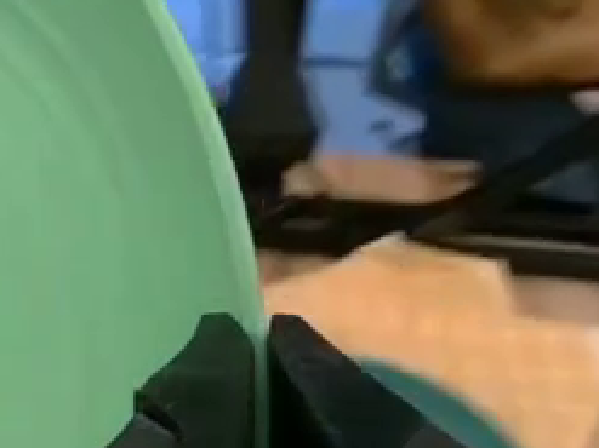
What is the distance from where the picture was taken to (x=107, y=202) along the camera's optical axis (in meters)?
0.149

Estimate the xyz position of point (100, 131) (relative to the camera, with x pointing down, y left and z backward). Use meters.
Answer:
(-0.018, 0.038, -0.148)

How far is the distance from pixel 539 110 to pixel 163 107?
138.1 centimetres

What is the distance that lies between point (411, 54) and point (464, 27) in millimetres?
127

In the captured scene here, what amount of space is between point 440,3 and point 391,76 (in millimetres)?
162

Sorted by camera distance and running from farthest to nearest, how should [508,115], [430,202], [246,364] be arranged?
[508,115] > [430,202] > [246,364]

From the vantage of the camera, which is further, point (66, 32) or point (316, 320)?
point (316, 320)

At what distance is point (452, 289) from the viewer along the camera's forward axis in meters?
0.727

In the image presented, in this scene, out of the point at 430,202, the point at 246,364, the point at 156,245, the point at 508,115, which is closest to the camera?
the point at 246,364

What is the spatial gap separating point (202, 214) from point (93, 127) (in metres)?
0.033

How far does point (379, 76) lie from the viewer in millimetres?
1664

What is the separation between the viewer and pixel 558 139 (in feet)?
2.338

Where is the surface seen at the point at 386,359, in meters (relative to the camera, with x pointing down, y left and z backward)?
(0.108, -0.066, -0.648)

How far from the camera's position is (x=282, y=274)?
0.732 metres

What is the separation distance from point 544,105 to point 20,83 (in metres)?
1.395

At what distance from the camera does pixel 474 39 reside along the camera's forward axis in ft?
4.854

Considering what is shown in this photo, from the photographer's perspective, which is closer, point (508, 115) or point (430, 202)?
point (430, 202)

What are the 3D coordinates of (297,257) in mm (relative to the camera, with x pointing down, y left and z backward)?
(32, 5, -756)

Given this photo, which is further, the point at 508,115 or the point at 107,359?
the point at 508,115

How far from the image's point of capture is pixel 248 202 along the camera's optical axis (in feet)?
2.431

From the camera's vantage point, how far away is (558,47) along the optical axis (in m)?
1.462

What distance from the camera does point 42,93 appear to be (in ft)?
0.503
